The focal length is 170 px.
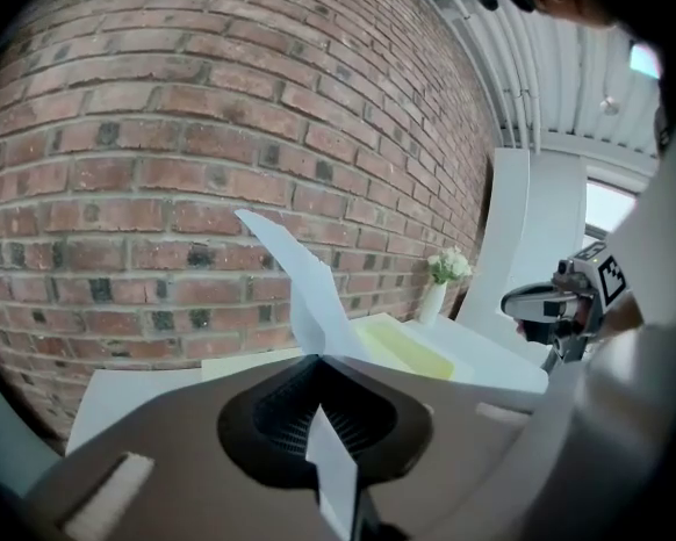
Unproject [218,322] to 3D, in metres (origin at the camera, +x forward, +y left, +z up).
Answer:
(0.272, 0.217, -0.095)

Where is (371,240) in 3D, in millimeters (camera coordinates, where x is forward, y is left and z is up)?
(446, -86, 76)

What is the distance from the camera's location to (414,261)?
24.52 inches

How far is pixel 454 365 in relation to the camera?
356mm

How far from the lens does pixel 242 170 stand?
0.744 feet

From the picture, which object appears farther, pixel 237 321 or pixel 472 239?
pixel 472 239

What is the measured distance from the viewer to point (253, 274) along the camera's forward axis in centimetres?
29.0

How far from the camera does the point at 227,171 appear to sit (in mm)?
214

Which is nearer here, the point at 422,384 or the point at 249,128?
the point at 422,384

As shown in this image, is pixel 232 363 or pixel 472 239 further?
pixel 472 239

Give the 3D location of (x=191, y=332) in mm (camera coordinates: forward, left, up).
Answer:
(242, 261, -112)

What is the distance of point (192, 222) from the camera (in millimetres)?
206

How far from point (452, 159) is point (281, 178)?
760 mm

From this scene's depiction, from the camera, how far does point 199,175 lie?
192 mm

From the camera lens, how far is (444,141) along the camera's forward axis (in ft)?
1.790

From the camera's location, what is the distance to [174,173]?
0.554ft

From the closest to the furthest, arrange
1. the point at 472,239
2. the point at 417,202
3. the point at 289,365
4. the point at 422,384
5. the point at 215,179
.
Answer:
1. the point at 422,384
2. the point at 289,365
3. the point at 215,179
4. the point at 417,202
5. the point at 472,239

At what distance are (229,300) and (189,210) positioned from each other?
0.163 meters

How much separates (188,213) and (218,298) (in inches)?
5.91

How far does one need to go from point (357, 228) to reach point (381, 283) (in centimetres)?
21.1

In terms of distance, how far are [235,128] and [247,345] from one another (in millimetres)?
399

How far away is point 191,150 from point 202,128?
0.125 feet

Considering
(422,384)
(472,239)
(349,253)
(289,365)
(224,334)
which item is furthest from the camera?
(472,239)
